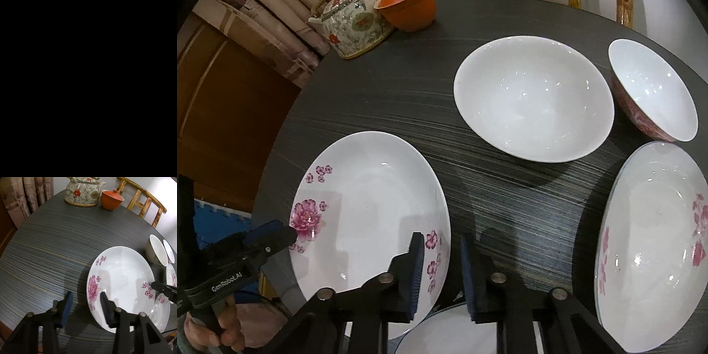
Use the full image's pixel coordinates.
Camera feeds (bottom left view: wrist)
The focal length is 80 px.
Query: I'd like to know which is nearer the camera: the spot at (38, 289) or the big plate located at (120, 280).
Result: the spot at (38, 289)
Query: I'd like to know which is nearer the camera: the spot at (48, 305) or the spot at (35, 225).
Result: the spot at (48, 305)
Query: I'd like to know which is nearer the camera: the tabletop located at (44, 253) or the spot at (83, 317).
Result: the spot at (83, 317)
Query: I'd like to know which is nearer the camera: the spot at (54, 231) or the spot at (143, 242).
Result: the spot at (54, 231)
